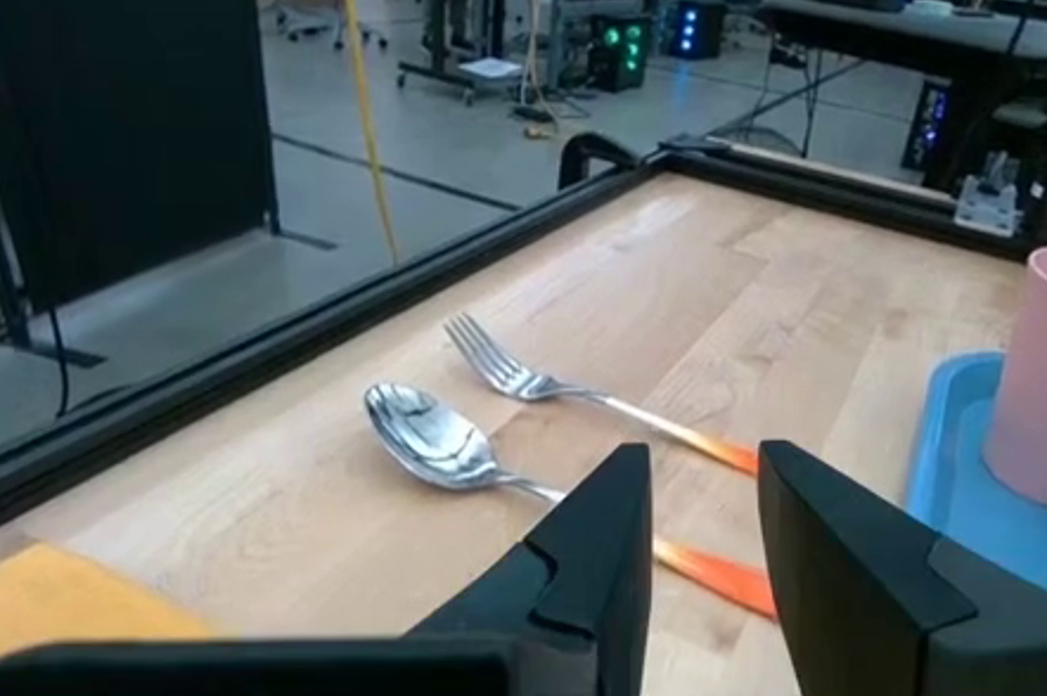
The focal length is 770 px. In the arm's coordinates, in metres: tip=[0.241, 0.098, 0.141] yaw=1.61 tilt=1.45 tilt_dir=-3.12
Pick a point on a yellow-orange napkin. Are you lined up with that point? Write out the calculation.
Yellow-orange napkin: pixel (43, 597)
Spot straight below the gripper: below the picture
Offset right in the picture ≈ -0.184 m
Offset up in the picture ≈ 0.093 m
Picture right, in the arm's axes = (cos(yaw), sin(yaw)) = (cos(1.61), sin(1.61)) = (-0.039, 0.999)
Picture up, in the arm's axes = (-sin(yaw), cos(yaw)) = (-0.999, -0.039)
Move = offset right × picture right + offset up × picture up = -0.184 × (-0.039, 0.999) + 0.093 × (-0.999, -0.039) = (-0.086, -0.187) m
Goal = tip + move = (0.241, 0.098) + (-0.086, -0.187) = (0.155, -0.089) m
Distance to move = √((-0.086)² + (-0.187)²) = 0.206 m
Lined up (within 0.02 m)? 0.206 ≥ 0.02, so no
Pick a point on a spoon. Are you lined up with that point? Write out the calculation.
Spoon: pixel (434, 441)
Spot straight below the gripper: below the picture
Offset right in the picture ≈ -0.076 m
Offset up in the picture ≈ 0.184 m
Picture right, in the arm's axes = (cos(yaw), sin(yaw)) = (cos(1.61), sin(1.61)) = (-0.039, 0.999)
Picture up, in the arm's axes = (-sin(yaw), cos(yaw)) = (-0.999, -0.039)
Move = offset right × picture right + offset up × picture up = -0.076 × (-0.039, 0.999) + 0.184 × (-0.999, -0.039) = (-0.181, -0.083) m
Goal = tip + move = (0.241, 0.098) + (-0.181, -0.083) = (0.060, 0.015) m
Distance to move = √((-0.181)² + (-0.083)²) = 0.199 m
Lined up (within 0.02 m)? 0.199 ≥ 0.02, so no
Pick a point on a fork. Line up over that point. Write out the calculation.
Fork: pixel (503, 370)
Spot straight below the gripper: below the picture
Offset right in the picture ≈ -0.059 m
Offset up in the picture ≈ 0.268 m
Picture right, in the arm's axes = (cos(yaw), sin(yaw)) = (cos(1.61), sin(1.61)) = (-0.039, 0.999)
Picture up, in the arm's axes = (-sin(yaw), cos(yaw)) = (-0.999, -0.039)
Move = offset right × picture right + offset up × picture up = -0.059 × (-0.039, 0.999) + 0.268 × (-0.999, -0.039) = (-0.265, -0.069) m
Goal = tip + move = (0.241, 0.098) + (-0.265, -0.069) = (-0.024, 0.029) m
Distance to move = √((-0.265)² + (-0.069)²) = 0.274 m
Lined up to begin with (within 0.02 m)? 0.274 ≥ 0.02, so no
